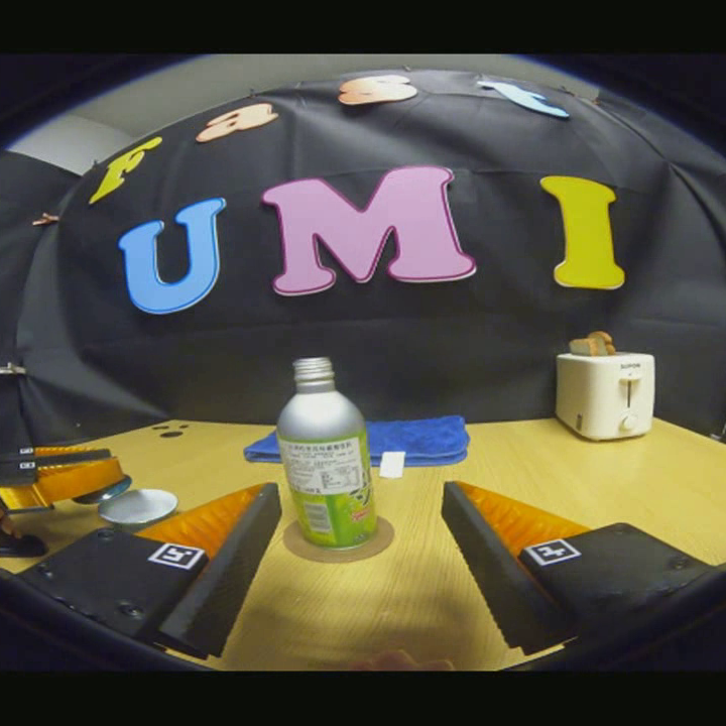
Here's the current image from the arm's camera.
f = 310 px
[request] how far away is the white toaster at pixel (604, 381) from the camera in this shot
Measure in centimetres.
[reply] The estimated depth of the white toaster at pixel (604, 381) from the camera is 34.6 centimetres.
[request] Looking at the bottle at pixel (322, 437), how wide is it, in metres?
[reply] Edge to edge, the bottle at pixel (322, 437) spans 0.060 metres.
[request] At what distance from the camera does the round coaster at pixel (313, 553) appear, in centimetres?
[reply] In this image, the depth of the round coaster at pixel (313, 553) is roughly 21.6 centimetres.
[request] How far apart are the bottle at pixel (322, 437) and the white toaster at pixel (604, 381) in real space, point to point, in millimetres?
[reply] The estimated distance from the white toaster at pixel (604, 381) to the bottle at pixel (322, 437) is 436 millimetres.
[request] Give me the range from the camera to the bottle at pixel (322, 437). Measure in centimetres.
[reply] The bottle at pixel (322, 437) has a depth from the camera of 19.2 centimetres.
